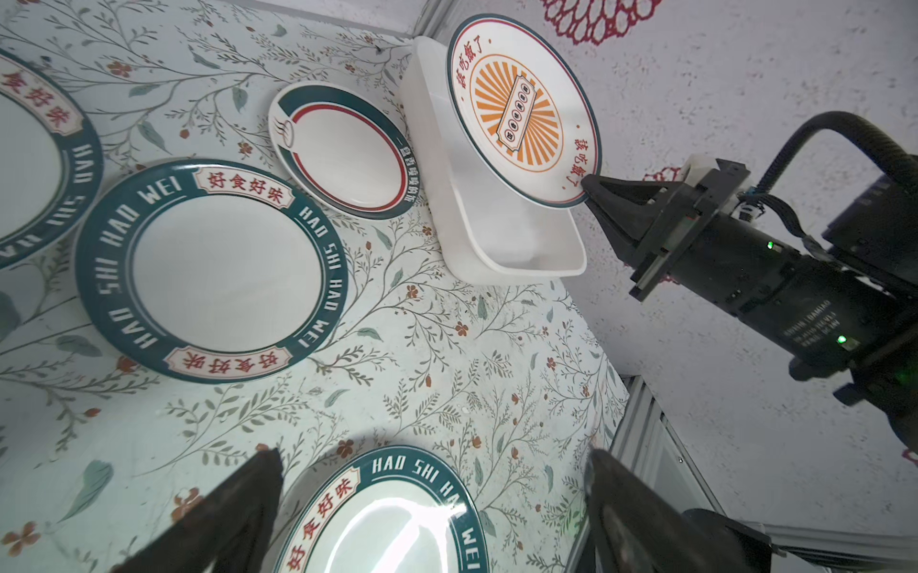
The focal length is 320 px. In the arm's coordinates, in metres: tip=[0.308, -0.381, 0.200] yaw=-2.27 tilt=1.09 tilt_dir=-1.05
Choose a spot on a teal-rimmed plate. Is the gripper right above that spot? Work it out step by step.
Teal-rimmed plate: at (212, 265)
Spot straight below the gripper: (290, 473)
Gap right in the picture ≈ -0.089 m
Gap up in the picture ≈ 0.135 m
Picture right, in the arm's axes = (cos(yaw), sin(yaw)) = (cos(-2.27), sin(-2.27)) = (-0.644, -0.765)
Picture up, in the arm's axes = (-sin(yaw), cos(yaw)) = (0.765, -0.644)
Move = gap right × picture right + gap up × picture up = -0.089 × (-0.644, -0.765) + 0.135 × (0.765, -0.644) = (0.161, -0.019) m
Goal = tip + move = (0.308, -0.381) + (0.161, -0.019) = (0.469, -0.400) m
Length of the move = √(0.161² + (-0.019)²) = 0.162 m
Lined up (within 0.02 m)? 0.162 ≥ 0.02, so no
